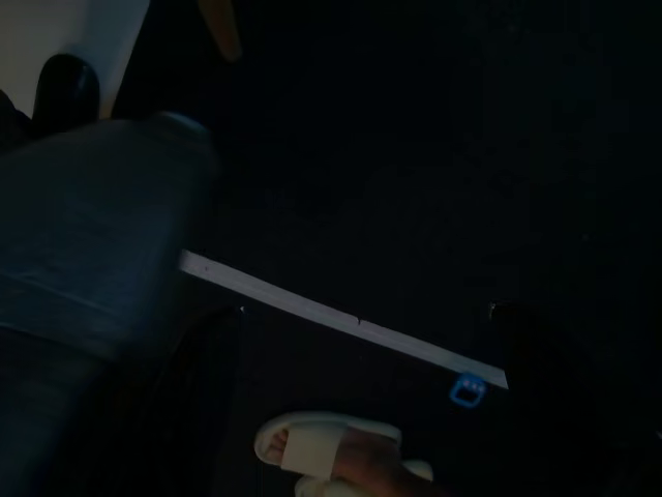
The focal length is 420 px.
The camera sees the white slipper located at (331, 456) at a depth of seventy-one centimetres.
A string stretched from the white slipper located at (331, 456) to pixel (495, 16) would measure seventy-two centimetres.
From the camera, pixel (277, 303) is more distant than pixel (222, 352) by sixty-one centimetres.
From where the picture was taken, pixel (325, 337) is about seventy-one centimetres away.
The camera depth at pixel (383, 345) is seventy-three centimetres.
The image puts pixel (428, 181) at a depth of sixty-four centimetres.
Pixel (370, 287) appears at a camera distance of sixty-seven centimetres.
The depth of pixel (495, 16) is fifty-seven centimetres.
